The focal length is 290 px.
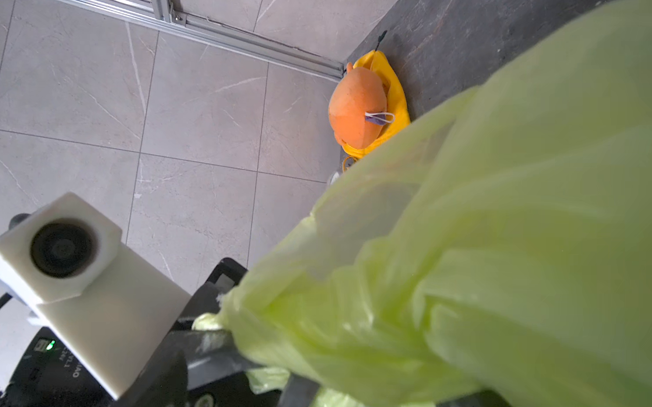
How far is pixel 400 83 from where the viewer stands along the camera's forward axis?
46.8 centimetres

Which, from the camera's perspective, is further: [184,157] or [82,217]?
[184,157]

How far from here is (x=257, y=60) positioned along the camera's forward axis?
27.91 inches

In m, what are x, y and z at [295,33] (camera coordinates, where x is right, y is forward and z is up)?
(-0.073, 0.663, 0.367)

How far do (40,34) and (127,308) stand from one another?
72.7 centimetres

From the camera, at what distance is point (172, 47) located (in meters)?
0.636

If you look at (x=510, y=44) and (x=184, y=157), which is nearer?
(x=510, y=44)

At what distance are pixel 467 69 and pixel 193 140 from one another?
0.548 meters

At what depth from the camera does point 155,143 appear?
61.4 cm

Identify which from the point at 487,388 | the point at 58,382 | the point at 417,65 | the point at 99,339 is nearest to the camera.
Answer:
the point at 487,388

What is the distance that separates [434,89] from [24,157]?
2.395 feet

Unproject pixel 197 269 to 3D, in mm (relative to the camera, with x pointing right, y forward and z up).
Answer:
(-280, 634, -132)

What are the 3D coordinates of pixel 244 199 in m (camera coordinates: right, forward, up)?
(-0.192, 0.681, 0.011)

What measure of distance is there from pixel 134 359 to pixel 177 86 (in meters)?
0.648

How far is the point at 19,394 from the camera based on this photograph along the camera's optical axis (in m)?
0.149

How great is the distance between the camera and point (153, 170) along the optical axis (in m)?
0.610

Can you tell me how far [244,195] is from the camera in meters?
0.681

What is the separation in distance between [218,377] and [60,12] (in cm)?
79.8

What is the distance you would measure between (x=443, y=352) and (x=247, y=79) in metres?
0.734

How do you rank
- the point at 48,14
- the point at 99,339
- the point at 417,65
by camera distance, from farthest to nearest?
the point at 48,14
the point at 417,65
the point at 99,339

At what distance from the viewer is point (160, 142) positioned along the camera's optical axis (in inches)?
24.29

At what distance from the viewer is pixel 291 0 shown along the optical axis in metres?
0.568

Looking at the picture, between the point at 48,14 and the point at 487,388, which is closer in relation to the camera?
the point at 487,388
